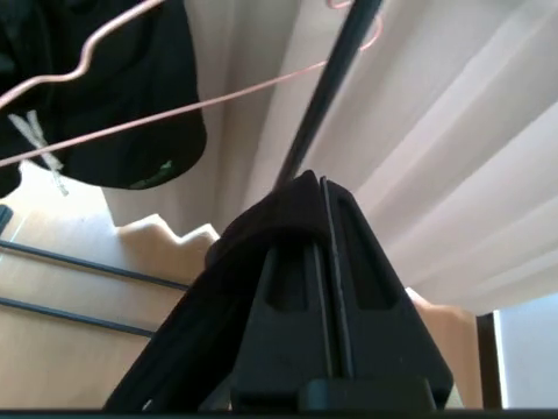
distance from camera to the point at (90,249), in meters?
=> It's roughly 1.260 m from the lens.
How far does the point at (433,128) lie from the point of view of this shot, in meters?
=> Roughly 0.680 m from the viewpoint.
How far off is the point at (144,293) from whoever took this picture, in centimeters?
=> The point at (144,293) sits about 123.9 cm away.
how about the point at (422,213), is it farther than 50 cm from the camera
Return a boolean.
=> True
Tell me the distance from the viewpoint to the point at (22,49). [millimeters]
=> It's 388 mm away.
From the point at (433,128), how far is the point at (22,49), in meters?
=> That's roughly 0.618 m.
